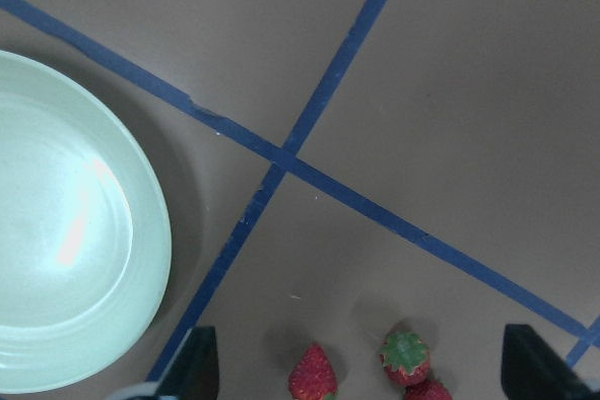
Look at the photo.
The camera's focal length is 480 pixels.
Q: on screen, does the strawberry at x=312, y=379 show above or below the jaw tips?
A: Below
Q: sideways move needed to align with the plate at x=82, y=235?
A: Left by 155 millimetres
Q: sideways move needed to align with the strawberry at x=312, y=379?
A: Left by 21 millimetres
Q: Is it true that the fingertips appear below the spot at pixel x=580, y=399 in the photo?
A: No
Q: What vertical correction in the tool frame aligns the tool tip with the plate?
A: Up by 7 millimetres
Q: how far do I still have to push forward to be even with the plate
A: 118 millimetres
